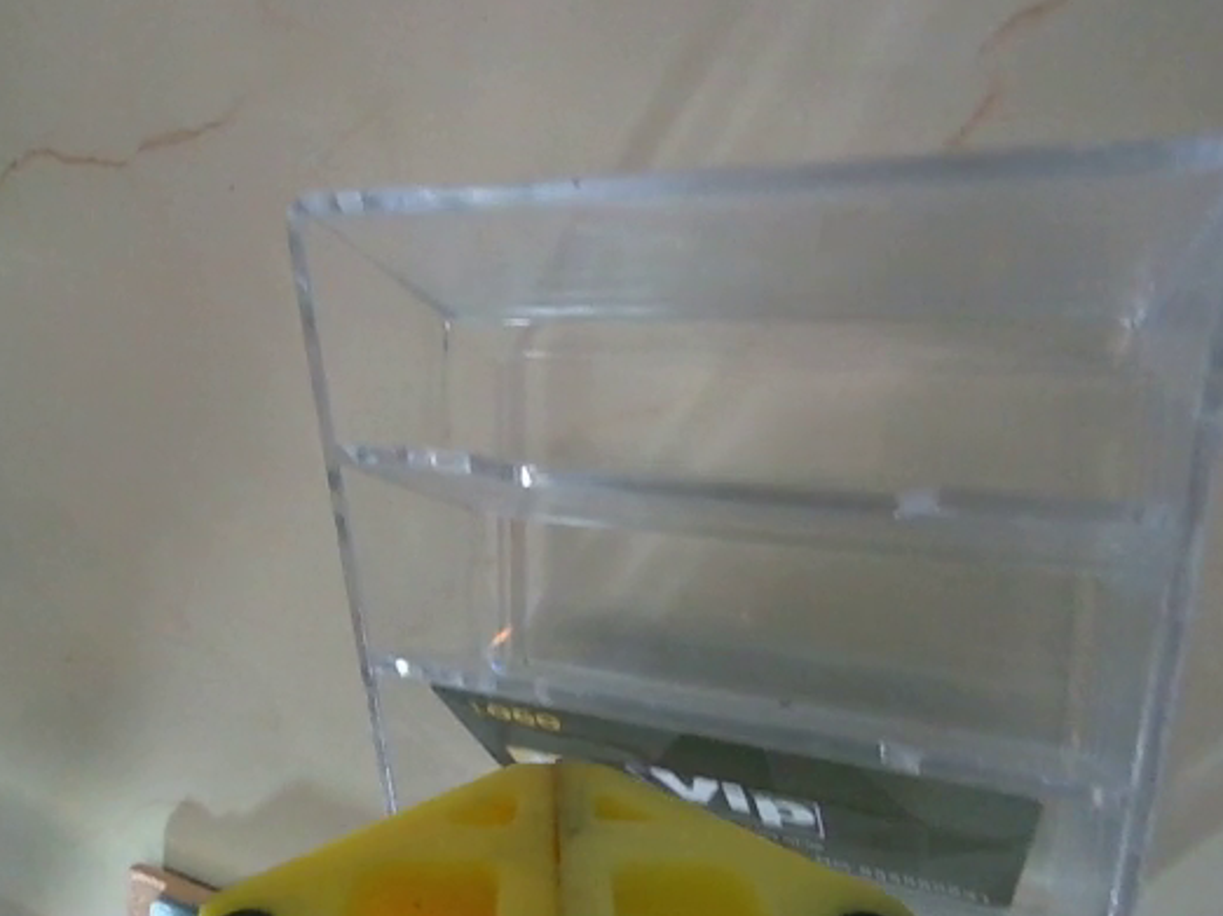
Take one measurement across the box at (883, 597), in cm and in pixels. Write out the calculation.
Physical size ≈ 15.4 cm
Endpoints: (358, 631), (1195, 578)
Size in the image = √((1195 - 358)² + (631 - 578)²) = 839 px
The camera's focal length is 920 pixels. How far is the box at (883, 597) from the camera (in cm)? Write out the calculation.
Distance = focal length × physical size / size in the image = 920 × 15.4 / 839 = 16.9 cm
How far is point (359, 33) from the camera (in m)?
0.178
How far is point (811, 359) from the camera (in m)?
0.153
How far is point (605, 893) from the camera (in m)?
0.066
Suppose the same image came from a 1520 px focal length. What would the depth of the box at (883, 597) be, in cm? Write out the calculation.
Distance = focal length × physical size / size in the image = 1520 × 15.4 / 839 = 27.9 cm
